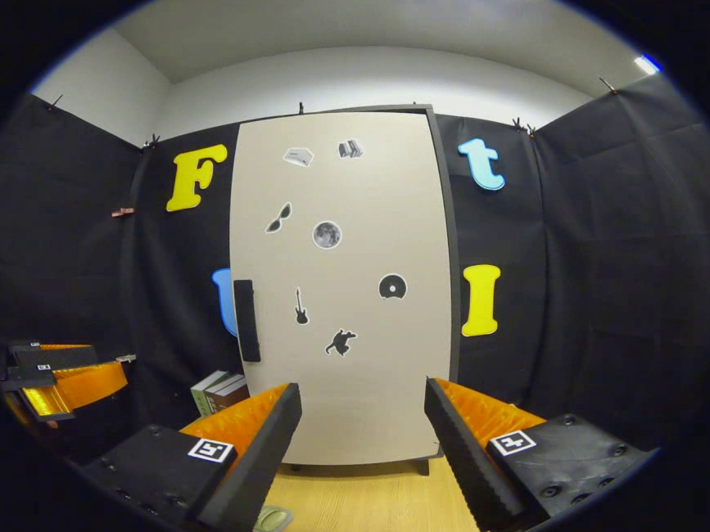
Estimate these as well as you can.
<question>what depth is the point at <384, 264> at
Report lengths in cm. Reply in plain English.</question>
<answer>The point at <384, 264> has a depth from the camera of 41.1 centimetres.</answer>
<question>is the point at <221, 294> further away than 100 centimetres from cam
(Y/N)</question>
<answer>N</answer>
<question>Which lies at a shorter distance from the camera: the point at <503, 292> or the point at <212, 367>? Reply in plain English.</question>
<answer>Comparing the point at <503, 292> and the point at <212, 367>, the smaller distance from the camera belongs to the point at <212, 367>.</answer>
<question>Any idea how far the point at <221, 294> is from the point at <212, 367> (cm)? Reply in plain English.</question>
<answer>The point at <212, 367> lies at a distance from the point at <221, 294> of about 34.4 centimetres.</answer>
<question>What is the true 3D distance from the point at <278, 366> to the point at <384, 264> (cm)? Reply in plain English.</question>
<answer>The actual distance between the point at <278, 366> and the point at <384, 264> is close to 25.6 centimetres.</answer>
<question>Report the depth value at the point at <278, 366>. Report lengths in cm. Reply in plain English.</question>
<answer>From where the picture was taken, the point at <278, 366> is about 39.1 centimetres away.</answer>
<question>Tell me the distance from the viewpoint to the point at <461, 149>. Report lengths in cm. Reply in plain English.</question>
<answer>The point at <461, 149> appears at a camera distance of 102.8 centimetres.</answer>
